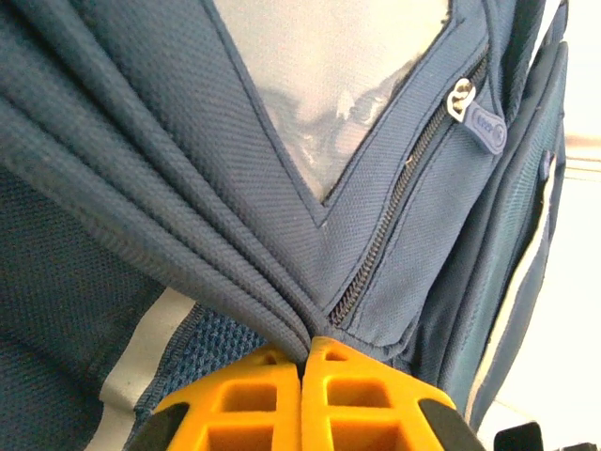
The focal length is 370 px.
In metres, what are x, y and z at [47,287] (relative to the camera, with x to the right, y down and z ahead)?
(-0.051, 0.013, 0.074)

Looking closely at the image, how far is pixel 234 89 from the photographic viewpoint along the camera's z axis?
68 mm

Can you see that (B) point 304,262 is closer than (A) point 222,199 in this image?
No

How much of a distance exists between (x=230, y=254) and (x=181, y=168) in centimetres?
1.8

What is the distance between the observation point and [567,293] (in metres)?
0.65

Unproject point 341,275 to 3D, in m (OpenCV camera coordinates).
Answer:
(0.013, 0.015, 0.106)

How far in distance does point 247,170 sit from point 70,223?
0.118ft

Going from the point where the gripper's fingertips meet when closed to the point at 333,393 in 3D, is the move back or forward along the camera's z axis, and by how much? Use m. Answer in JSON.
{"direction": "back", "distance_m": 0.022}

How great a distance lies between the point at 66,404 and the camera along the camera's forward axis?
7.9 centimetres

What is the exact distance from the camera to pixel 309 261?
94mm

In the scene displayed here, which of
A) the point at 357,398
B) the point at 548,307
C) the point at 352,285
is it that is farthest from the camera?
the point at 548,307

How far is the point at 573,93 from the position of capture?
61.0 cm

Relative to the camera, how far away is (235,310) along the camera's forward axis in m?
0.07

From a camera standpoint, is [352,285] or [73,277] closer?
[73,277]

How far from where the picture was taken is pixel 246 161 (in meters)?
0.07

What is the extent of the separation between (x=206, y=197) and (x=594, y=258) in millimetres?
801

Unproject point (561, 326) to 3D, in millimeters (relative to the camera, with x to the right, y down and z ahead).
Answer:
(469, 183, 641)

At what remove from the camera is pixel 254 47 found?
0.09 metres

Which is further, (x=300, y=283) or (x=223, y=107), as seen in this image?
(x=300, y=283)

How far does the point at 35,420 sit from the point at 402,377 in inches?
2.95

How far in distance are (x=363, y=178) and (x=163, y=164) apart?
6.7 centimetres

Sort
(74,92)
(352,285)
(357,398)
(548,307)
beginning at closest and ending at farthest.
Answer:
(74,92), (357,398), (352,285), (548,307)

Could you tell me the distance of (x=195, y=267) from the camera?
6.4 cm

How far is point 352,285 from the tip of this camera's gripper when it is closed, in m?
0.03

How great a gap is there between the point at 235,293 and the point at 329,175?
0.163 feet

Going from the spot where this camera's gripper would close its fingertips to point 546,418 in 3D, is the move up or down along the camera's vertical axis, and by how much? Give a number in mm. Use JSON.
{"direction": "down", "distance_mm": 296}

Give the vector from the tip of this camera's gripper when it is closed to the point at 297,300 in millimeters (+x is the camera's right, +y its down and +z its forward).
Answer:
(-1, -17, -9)
